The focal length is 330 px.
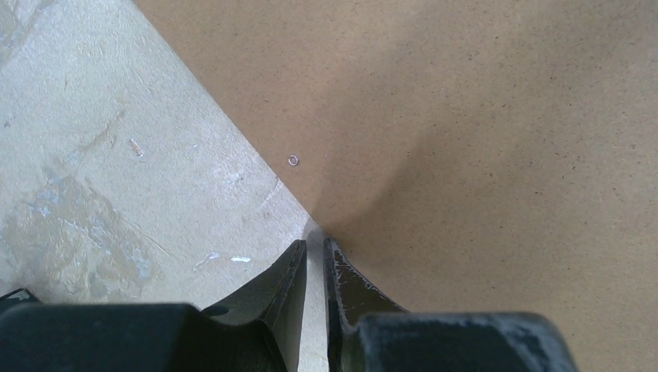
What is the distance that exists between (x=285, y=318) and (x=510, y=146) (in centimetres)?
10.3

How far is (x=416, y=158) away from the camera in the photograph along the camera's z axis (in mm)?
134

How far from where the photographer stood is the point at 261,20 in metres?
0.134

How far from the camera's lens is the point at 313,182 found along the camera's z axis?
145mm

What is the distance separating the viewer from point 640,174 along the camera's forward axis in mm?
121

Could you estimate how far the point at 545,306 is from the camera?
13.8 cm

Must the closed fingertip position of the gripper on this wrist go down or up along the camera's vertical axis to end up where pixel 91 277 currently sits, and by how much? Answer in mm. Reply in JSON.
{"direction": "down", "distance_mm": 23}

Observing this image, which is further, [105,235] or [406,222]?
[105,235]

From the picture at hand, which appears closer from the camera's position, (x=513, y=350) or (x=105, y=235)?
(x=513, y=350)

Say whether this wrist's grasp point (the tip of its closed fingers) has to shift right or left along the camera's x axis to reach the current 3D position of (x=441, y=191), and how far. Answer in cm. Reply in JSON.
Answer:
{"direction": "right", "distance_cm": 5.1}

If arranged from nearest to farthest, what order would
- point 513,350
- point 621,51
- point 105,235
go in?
point 513,350 < point 621,51 < point 105,235

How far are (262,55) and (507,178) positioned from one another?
0.110 m

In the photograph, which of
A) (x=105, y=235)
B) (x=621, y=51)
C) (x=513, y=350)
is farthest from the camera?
(x=105, y=235)

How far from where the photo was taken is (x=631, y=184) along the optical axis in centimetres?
12.2

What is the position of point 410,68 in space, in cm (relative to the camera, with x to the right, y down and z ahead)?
(2.9, -4.6, 12.7)

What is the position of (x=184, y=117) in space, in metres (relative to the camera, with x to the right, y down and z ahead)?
(-0.067, -0.032, 0.149)

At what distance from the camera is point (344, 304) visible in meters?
0.076

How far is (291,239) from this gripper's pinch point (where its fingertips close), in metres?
0.013

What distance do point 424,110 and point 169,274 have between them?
147 millimetres

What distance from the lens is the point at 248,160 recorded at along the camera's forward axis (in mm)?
148

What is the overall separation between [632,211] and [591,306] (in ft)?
0.136

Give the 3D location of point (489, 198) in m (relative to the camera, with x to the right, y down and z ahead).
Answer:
(0.062, 0.004, 0.132)

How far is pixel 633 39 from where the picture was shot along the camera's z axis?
0.370ft

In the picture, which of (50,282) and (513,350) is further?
(50,282)

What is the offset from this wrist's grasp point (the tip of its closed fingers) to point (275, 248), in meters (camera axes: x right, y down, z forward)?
(-0.019, 0.003, 0.008)

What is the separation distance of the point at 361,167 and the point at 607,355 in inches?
5.10
